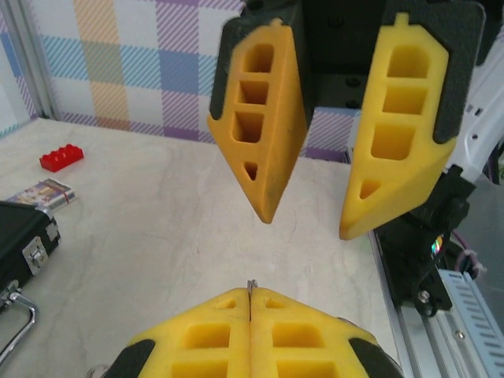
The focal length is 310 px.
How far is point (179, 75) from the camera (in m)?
0.683
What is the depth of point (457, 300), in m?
0.391
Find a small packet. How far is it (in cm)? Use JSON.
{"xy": [41, 191], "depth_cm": 46.3}
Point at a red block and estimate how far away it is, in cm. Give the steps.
Location: (61, 157)
Endpoints: (42, 167), (80, 148)
Size in pixels = sqrt((80 - 42)**2 + (167 - 148)**2) = 42 px
Physical size ~ 7.1 cm
Depth = focal length * physical size / size in pixels = 310 * 7.1 / 42 = 52.4 cm
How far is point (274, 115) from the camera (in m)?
0.099
